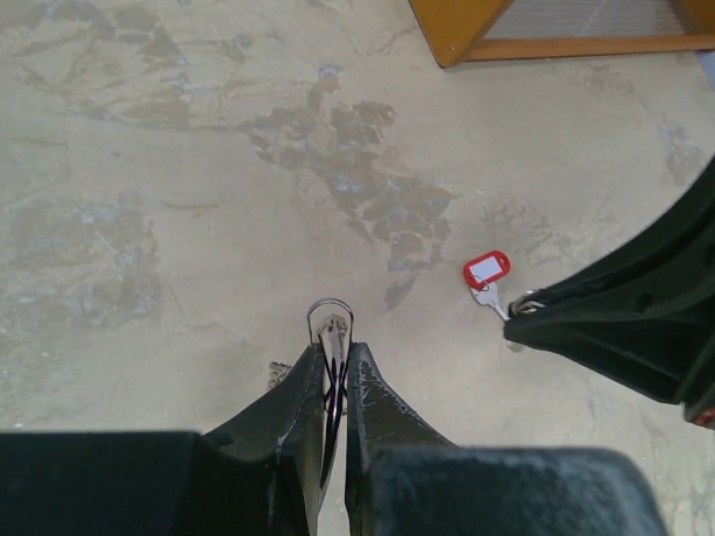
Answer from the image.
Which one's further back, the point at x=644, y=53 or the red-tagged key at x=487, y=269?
That would be the point at x=644, y=53.
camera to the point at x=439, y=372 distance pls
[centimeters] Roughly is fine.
Looks like 32 centimeters.
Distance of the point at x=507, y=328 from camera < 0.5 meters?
Yep.
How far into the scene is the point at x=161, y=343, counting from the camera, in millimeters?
264 millimeters.
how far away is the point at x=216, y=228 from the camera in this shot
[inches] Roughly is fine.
It's about 12 inches away.
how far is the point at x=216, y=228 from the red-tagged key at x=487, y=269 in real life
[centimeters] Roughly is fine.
Just about 21 centimeters.
